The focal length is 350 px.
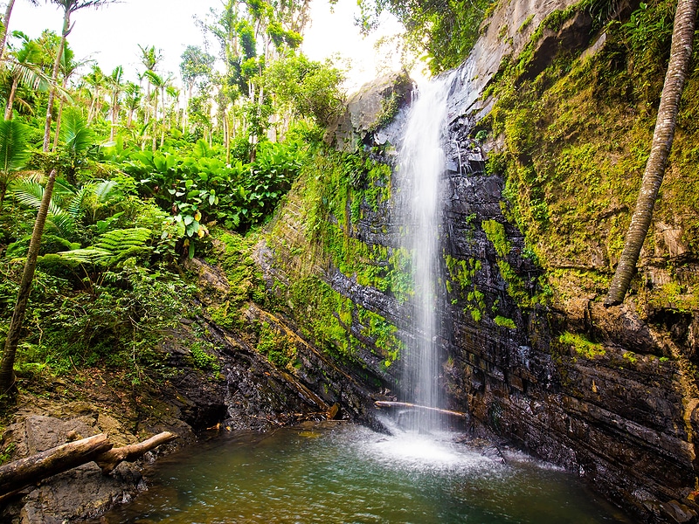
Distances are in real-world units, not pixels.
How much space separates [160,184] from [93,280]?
349 cm

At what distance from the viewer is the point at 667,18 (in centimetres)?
396

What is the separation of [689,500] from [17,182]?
10.6 meters

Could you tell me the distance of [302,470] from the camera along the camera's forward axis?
4385mm

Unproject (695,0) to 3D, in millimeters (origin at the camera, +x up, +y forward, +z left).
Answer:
(2643, 3559, -3485)

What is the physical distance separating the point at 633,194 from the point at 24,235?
9.41 metres

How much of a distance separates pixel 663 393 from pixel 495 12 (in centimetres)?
663

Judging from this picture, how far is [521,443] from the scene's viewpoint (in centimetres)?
488

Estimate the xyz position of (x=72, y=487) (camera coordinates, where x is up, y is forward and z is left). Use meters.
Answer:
(-2.20, 3.32, 2.71)

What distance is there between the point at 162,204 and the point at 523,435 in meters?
9.40

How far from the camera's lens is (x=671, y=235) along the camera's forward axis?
363 centimetres

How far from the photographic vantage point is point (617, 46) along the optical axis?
14.4 feet

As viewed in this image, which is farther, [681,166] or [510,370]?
[510,370]

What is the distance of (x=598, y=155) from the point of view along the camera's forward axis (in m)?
4.44

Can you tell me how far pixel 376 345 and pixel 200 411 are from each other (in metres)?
3.22

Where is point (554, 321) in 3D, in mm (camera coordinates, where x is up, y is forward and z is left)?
(-775, 4543, -2655)

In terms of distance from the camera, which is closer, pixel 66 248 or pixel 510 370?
pixel 510 370

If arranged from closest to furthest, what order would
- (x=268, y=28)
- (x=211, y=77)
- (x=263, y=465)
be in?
(x=263, y=465) → (x=268, y=28) → (x=211, y=77)

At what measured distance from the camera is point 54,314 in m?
5.38

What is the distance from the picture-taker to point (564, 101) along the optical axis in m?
4.86

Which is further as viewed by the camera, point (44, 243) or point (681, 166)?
point (44, 243)

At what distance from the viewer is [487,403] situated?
17.2ft

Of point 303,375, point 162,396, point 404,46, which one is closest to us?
point 162,396
